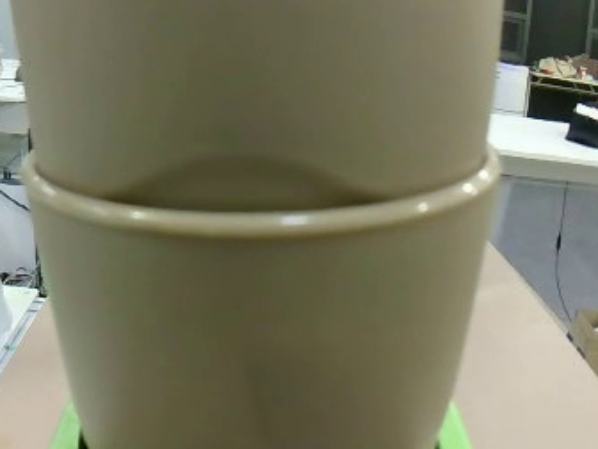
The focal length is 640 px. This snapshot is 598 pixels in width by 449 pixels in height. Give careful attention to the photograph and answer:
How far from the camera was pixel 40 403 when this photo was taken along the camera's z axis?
0.49m

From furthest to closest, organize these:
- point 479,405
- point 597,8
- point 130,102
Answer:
point 597,8, point 479,405, point 130,102

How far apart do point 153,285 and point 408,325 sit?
0.04 meters

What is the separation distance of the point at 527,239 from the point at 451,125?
159.21 inches

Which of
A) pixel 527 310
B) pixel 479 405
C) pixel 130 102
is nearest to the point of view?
pixel 130 102

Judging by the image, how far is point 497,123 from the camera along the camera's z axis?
2.12 metres

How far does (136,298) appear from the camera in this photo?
79 mm

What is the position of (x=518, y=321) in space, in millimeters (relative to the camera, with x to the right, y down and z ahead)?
(269, 117, 734)

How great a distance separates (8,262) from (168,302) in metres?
2.87

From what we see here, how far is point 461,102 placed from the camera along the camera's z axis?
78mm

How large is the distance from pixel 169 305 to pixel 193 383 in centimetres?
1.3

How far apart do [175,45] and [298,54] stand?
1.3 cm

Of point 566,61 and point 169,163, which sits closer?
point 169,163

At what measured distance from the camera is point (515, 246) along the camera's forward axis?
375.2 centimetres

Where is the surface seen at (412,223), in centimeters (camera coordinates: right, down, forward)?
(1.4, 0.0, 7.7)

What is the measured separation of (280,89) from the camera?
6.8 cm

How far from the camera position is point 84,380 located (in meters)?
0.09

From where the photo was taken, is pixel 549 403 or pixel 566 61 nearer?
pixel 549 403

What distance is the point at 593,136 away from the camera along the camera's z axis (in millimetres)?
1911

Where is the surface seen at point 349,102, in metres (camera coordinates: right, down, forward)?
(0.006, -0.014, 0.070)

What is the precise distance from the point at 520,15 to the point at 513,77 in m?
1.92

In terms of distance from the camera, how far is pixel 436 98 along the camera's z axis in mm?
74

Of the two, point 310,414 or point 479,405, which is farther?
point 479,405
